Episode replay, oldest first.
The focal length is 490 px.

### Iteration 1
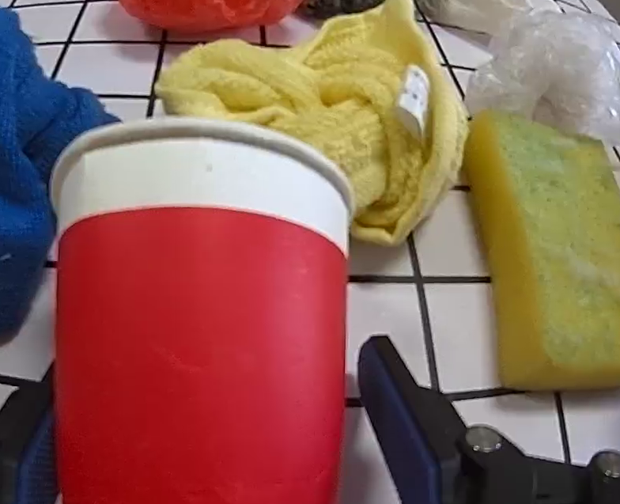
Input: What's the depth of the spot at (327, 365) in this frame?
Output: roughly 86 mm

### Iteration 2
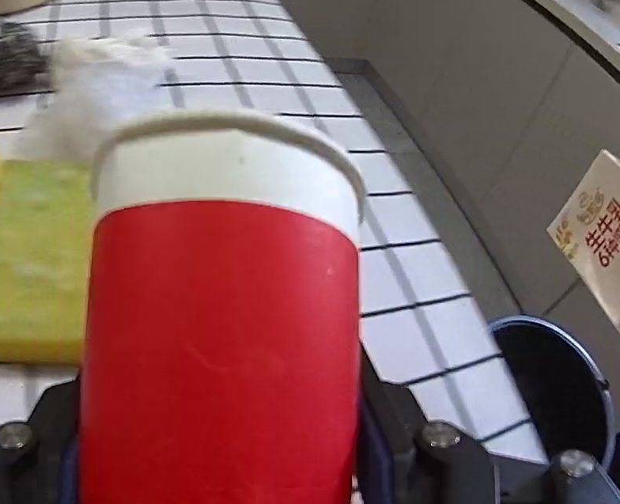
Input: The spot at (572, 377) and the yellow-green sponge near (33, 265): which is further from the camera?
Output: the spot at (572, 377)
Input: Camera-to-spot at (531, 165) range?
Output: roughly 1346 mm

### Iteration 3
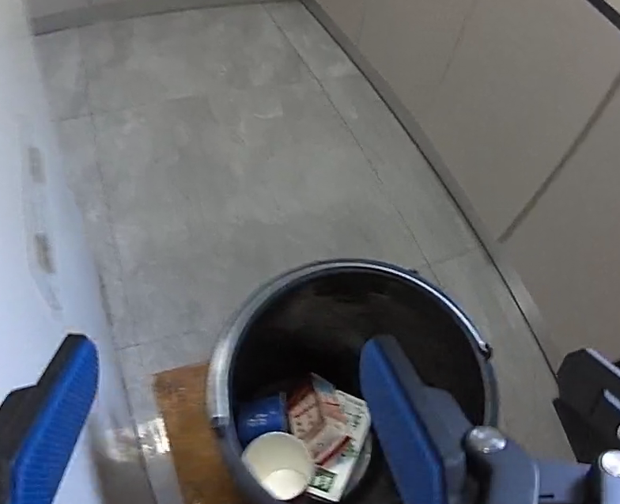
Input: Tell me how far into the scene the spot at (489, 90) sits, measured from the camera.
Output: roughly 1140 mm
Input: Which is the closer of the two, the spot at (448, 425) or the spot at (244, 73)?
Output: the spot at (448, 425)
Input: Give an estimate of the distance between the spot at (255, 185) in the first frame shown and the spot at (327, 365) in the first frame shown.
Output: roughly 35 mm
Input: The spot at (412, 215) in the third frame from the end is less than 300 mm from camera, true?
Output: yes
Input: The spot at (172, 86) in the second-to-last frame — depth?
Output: roughly 307 mm
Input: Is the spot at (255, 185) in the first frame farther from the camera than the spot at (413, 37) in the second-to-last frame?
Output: no
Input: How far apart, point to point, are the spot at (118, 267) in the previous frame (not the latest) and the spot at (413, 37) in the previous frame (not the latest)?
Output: roughly 1890 mm
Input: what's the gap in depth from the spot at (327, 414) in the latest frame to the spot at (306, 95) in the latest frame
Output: roughly 1030 mm
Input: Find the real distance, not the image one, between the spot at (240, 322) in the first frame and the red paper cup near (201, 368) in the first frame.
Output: roughly 10 mm
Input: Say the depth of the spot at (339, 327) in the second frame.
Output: roughly 89 mm
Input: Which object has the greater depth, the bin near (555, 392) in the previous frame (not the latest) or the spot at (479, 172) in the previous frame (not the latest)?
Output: the spot at (479, 172) in the previous frame (not the latest)
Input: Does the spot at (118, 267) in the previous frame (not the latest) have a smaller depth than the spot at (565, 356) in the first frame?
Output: yes
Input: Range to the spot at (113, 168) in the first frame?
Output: roughly 76 mm
